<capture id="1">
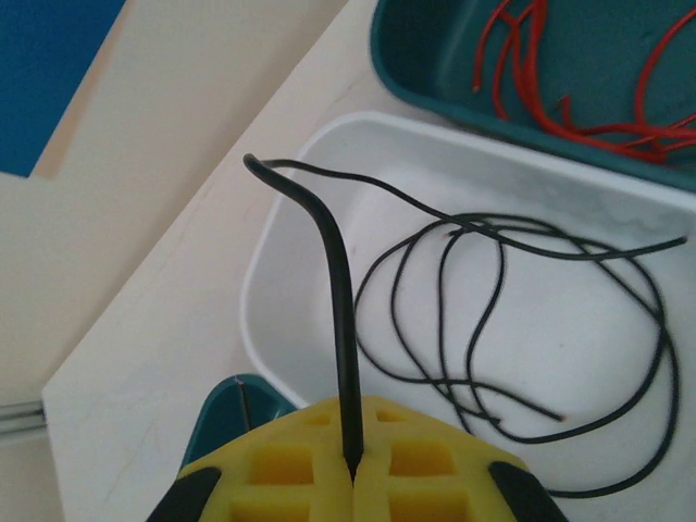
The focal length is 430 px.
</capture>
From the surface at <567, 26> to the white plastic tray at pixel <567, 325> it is 16.7 cm.
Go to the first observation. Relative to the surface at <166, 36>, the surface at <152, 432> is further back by 11.1 cm.
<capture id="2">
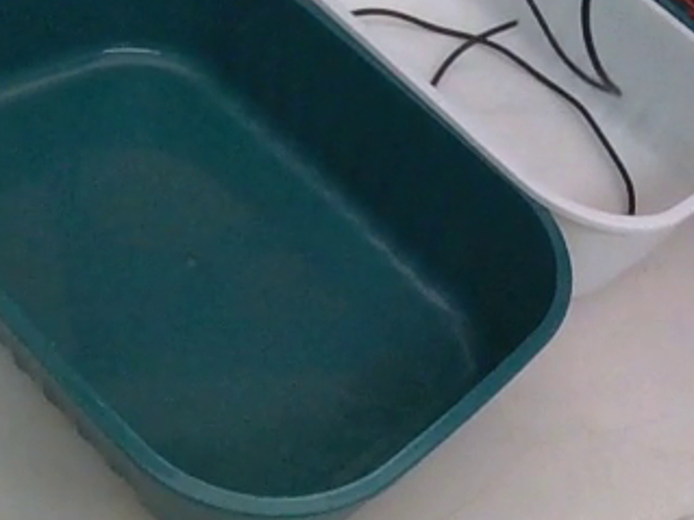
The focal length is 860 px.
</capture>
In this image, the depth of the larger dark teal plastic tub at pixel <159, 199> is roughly 34.4 cm.
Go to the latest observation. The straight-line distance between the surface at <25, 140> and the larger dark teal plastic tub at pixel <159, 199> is 5.6 cm.
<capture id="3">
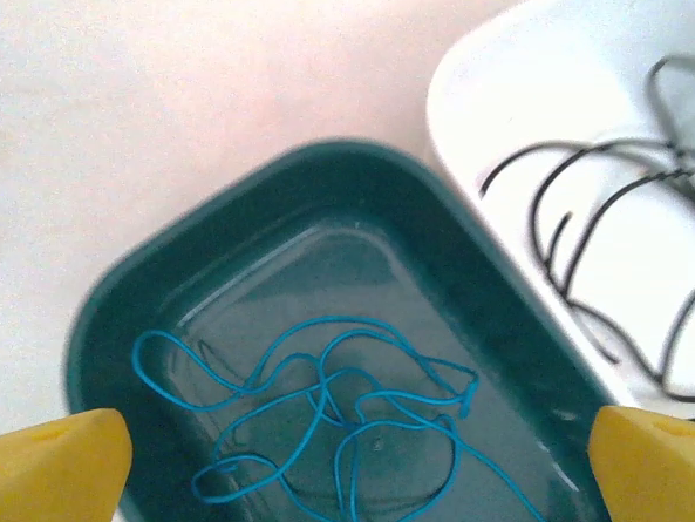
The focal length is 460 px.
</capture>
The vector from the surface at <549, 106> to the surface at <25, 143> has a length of 29.3 cm.
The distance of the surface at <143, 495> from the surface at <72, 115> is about 20.5 cm.
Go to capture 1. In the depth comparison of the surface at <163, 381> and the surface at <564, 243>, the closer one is the surface at <564, 243>.
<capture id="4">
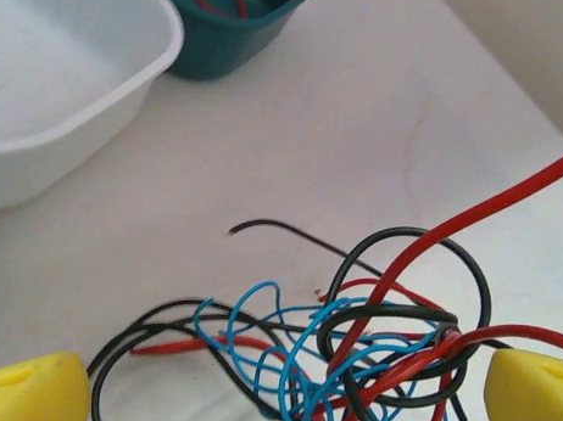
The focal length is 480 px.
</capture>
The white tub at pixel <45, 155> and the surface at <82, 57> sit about 12.6 cm from each other.
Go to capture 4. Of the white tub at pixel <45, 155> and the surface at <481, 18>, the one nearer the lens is the white tub at pixel <45, 155>.
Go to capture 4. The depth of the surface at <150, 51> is 27.0 cm.
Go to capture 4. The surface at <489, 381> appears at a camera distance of 9.5 cm.
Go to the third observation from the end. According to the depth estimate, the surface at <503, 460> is 30.5 cm from the camera.
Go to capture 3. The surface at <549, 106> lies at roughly 26.2 cm from the camera.
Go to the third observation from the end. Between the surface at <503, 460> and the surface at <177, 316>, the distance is 12.8 cm.
